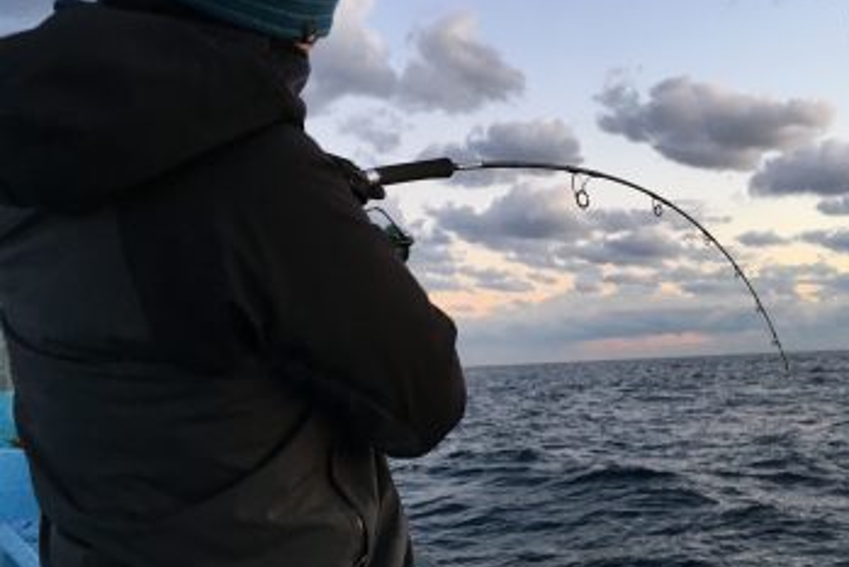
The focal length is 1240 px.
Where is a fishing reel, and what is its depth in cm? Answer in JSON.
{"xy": [366, 198], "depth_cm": 148.6}
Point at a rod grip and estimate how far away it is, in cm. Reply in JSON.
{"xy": [414, 171], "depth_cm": 220.6}
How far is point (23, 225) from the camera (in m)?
1.300
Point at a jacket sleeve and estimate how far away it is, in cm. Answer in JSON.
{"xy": [346, 307], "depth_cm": 120.7}
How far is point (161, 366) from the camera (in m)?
1.226
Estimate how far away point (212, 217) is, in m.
1.189
